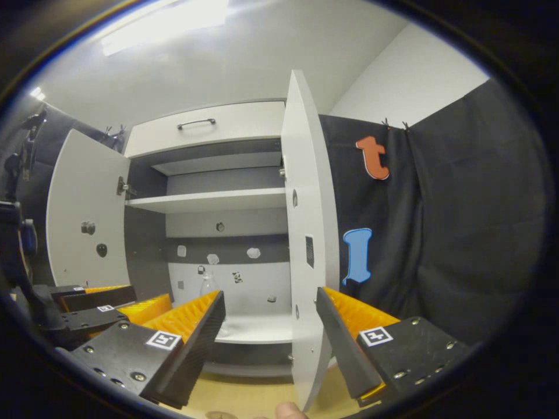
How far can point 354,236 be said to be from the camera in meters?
0.760

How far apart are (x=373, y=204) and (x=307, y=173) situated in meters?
0.693

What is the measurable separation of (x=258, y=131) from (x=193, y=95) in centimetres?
166.3

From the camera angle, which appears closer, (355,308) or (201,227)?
(355,308)

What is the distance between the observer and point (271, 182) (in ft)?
2.341

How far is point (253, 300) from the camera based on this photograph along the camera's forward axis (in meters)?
0.664

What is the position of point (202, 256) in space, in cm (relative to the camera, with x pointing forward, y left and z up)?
(67.1, 30.2, -21.1)

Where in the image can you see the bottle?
[209,284]

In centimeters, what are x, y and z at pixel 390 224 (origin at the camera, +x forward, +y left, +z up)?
(78.6, -53.8, -7.8)

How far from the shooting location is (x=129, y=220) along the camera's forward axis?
1.383 ft

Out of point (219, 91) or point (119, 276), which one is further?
point (219, 91)

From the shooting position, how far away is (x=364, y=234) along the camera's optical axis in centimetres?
76.5

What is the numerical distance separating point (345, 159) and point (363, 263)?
0.551 meters

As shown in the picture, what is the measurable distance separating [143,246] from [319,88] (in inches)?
80.12

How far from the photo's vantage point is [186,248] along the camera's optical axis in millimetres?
666

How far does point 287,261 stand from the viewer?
2.308 ft

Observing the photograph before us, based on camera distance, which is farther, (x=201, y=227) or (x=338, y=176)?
(x=338, y=176)

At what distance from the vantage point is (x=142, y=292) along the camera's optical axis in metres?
0.421
